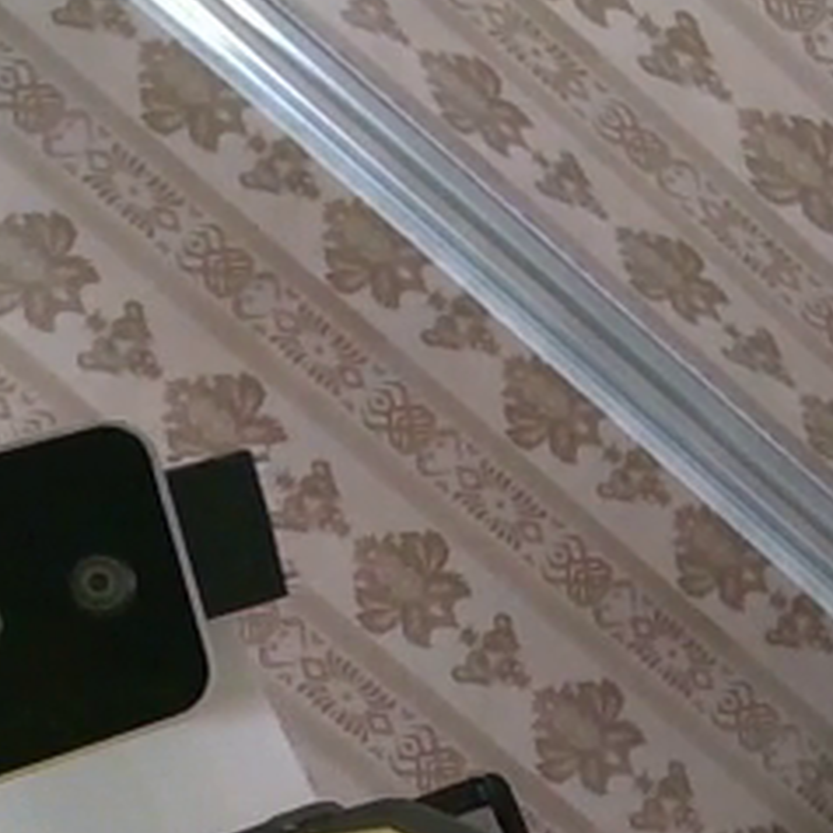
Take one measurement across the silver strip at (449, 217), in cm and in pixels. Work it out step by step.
Actual size ≈ 5.1 cm
Edges: (423, 248), (483, 179)
Size in pixels = √((483 - 423)² + (248 - 179)²) = 91 px
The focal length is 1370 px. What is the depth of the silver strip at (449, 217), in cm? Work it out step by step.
Depth = focal length · actual size / size in pixels = 1370 · 5.1 / 91 = 76.8 cm
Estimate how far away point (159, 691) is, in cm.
18.5
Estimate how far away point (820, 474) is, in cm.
79.5
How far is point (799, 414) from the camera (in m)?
0.76
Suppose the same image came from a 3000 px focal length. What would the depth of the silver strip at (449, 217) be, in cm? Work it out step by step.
Depth = focal length · actual size / size in pixels = 3000 · 5.1 / 91 = 168.1 cm
